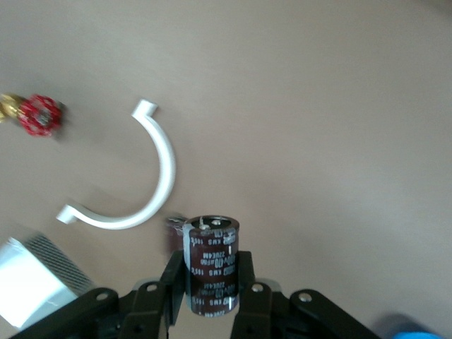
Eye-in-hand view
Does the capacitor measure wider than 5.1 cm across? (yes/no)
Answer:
no
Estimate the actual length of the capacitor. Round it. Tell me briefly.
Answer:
Maybe 5 cm.
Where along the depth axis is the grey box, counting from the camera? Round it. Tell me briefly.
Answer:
36 cm or so.
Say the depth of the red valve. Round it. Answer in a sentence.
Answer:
It's 33 cm away.
